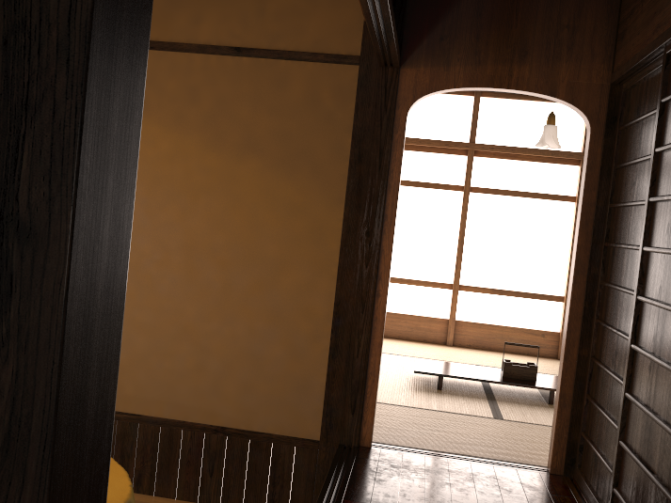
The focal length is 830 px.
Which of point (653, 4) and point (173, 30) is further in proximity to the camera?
point (173, 30)

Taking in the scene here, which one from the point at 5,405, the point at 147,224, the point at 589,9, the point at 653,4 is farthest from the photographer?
the point at 147,224

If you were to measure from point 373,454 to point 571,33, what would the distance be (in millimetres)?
2366

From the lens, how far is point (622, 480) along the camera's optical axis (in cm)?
330

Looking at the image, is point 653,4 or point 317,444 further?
point 317,444

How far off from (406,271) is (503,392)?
20.8 ft

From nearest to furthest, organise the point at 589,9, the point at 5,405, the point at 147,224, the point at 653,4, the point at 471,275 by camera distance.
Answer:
the point at 5,405 < the point at 653,4 < the point at 589,9 < the point at 147,224 < the point at 471,275

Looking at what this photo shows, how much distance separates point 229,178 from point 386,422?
176cm

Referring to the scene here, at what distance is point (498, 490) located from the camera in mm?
3969

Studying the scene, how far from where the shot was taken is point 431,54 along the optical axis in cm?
434

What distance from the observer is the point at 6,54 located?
53cm

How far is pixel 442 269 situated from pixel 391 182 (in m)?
8.45

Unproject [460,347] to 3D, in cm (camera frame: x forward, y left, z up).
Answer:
(855, -127, -97)

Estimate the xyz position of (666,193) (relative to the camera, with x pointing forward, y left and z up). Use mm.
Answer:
(3137, -1217, 215)

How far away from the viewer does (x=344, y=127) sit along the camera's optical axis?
440 centimetres

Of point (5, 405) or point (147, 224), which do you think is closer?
point (5, 405)

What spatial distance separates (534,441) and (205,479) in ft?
6.35

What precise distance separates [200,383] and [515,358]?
14.5 feet

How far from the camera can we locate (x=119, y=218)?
60 centimetres

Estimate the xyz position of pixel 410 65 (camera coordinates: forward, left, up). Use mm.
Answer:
(4354, -389, 967)

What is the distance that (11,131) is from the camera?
526 mm

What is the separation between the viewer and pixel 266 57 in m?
4.42

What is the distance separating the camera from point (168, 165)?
4506 mm
